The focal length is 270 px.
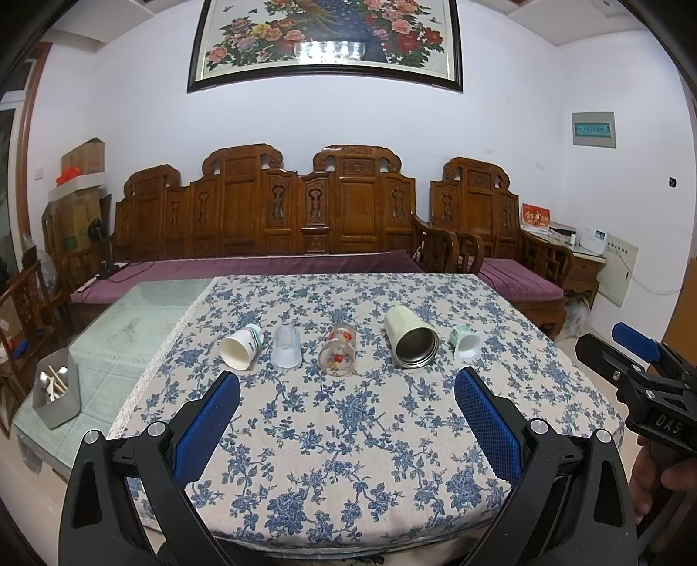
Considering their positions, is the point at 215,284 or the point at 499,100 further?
the point at 499,100

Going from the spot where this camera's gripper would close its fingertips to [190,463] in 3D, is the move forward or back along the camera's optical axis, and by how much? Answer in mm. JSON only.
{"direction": "back", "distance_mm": 69}

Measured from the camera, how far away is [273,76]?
46.48 inches

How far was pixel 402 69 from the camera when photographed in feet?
3.963

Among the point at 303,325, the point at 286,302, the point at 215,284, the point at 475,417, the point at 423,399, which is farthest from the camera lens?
the point at 215,284

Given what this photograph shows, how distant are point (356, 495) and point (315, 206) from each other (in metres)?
1.454

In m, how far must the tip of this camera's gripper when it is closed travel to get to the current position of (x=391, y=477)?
0.268

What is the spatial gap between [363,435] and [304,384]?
14.7 centimetres

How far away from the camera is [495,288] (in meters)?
1.091

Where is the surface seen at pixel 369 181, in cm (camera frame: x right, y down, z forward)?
(12.5, -67.3, 147.6)

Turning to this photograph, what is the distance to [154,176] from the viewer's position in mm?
1320

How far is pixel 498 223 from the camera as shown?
1570mm

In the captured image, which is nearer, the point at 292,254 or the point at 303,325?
the point at 303,325

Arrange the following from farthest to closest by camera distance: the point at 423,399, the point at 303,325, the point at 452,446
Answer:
the point at 303,325, the point at 423,399, the point at 452,446

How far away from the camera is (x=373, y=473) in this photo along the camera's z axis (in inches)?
11.75

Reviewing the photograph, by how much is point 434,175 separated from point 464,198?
9.62 inches

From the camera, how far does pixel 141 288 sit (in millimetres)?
794

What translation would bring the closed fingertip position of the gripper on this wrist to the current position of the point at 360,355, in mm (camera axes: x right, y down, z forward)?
(27, 87, 404)

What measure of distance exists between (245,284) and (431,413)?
686 mm

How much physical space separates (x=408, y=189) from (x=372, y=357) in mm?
1276

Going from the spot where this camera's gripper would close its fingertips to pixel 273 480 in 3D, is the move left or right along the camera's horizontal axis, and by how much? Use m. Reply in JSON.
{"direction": "left", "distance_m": 0.097}

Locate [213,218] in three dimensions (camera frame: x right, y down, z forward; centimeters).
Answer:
(-82.4, -47.5, 144.3)

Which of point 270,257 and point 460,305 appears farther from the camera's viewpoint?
point 270,257

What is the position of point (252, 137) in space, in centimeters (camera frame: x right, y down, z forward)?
(-57.8, -96.1, 134.8)

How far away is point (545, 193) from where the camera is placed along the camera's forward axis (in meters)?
1.550

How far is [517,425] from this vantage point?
6.8 centimetres

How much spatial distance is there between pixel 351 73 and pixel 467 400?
1.794 metres
